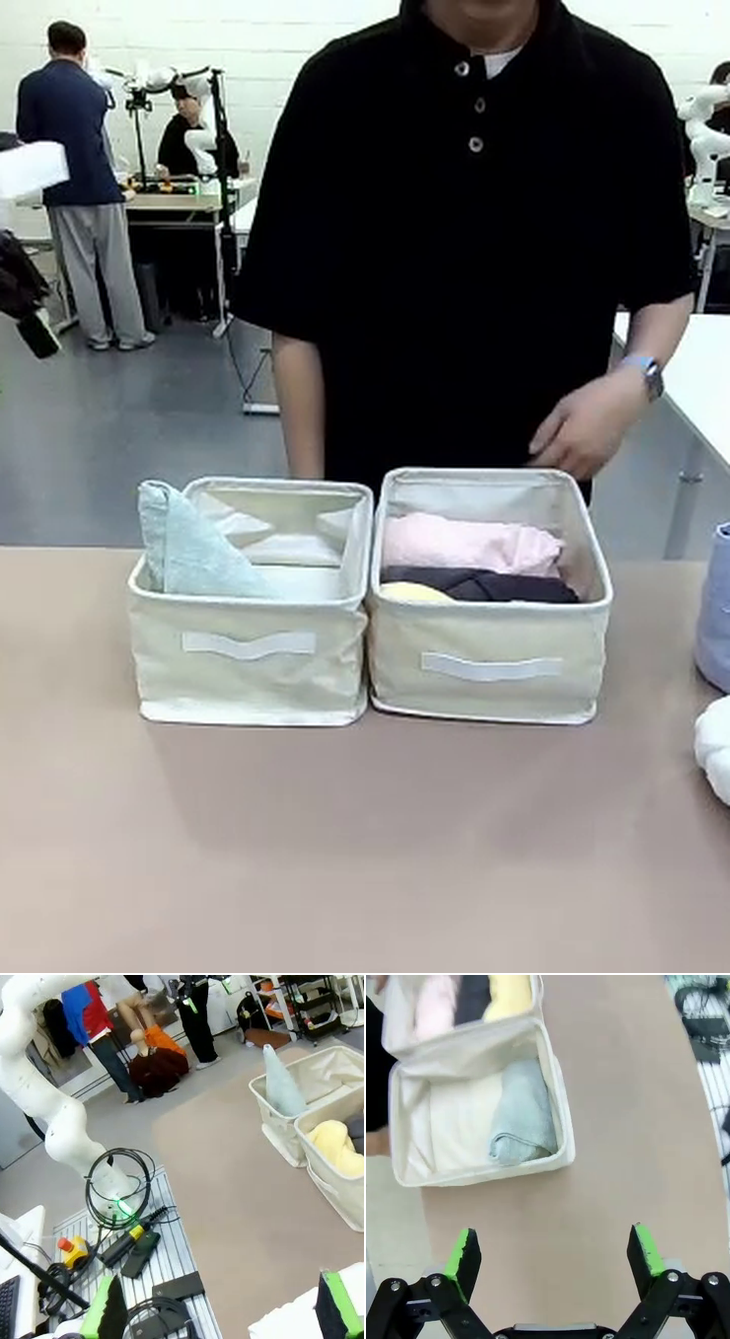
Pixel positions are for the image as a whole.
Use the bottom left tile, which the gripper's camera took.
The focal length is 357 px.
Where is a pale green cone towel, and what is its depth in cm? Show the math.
Position in the image: (282, 1082)
Endpoints: (266, 1091), (290, 1074)
Apparent size = √((290 − 266)² + (1091 − 1074)²) = 29 px
True size ≈ 6.7 cm
Distance = focal length × true size ÷ apparent size = 357 × 6.7 ÷ 29 = 82.5 cm
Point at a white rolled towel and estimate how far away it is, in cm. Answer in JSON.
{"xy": [289, 1332], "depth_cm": 45.9}
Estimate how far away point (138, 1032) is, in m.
3.346
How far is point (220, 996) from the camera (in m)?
3.953
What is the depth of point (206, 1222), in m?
0.775
